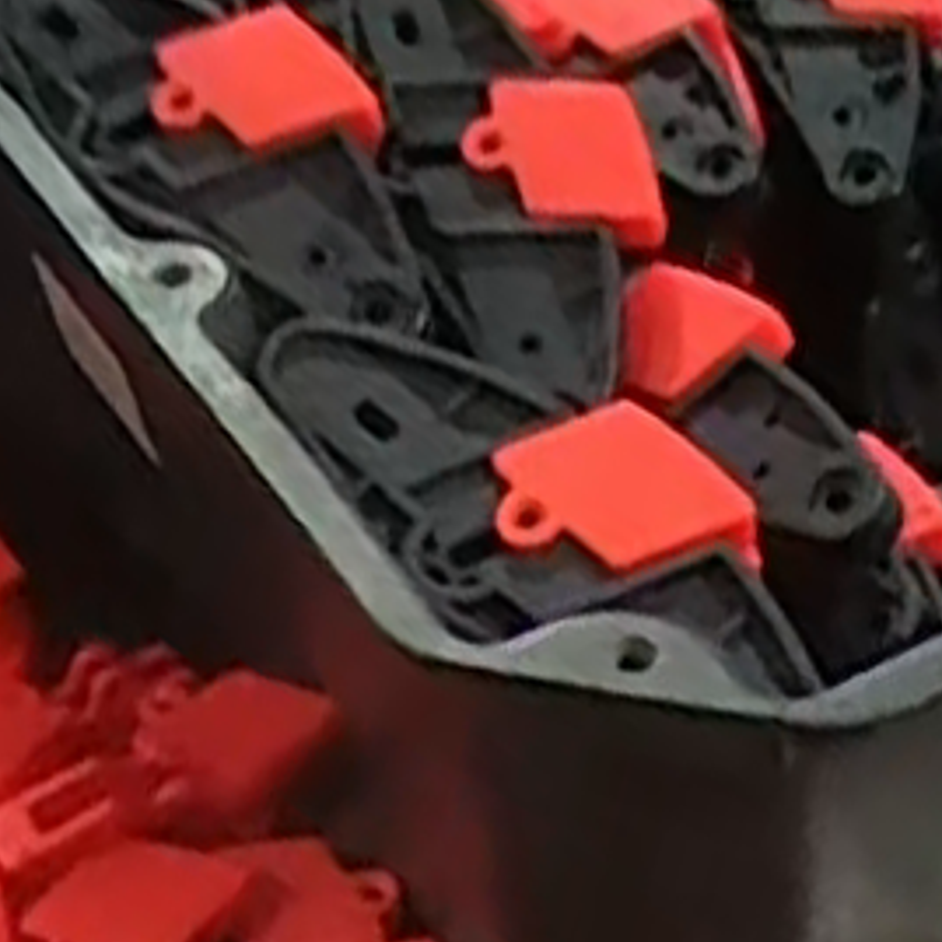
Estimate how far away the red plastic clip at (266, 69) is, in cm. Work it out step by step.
Edge pixels: (150, 101), (380, 102)
Physical size ≈ 4.5 cm
Apparent size = √((380 − 150)² + (102 − 101)²) = 230 px
Focal length ≈ 2300 px
Distance = focal length × physical size / apparent size = 2300 × 4.5 / 230 = 45.0 cm
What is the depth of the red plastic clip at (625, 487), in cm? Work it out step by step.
Edge pixels: (493, 519), (756, 507)
Physical size ≈ 4.4 cm
Apparent size = √((756 − 493)² + (519 − 507)²) = 263 px
Distance = focal length × physical size / apparent size = 2300 × 4.4 / 263 = 38.5 cm
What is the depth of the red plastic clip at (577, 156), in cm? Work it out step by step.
Edge pixels: (464, 161), (655, 161)
Physical size ≈ 3.7 cm
Apparent size = 655 − 464 = 191 px
Distance = focal length × physical size / apparent size = 2300 × 3.7 / 191 = 44.6 cm
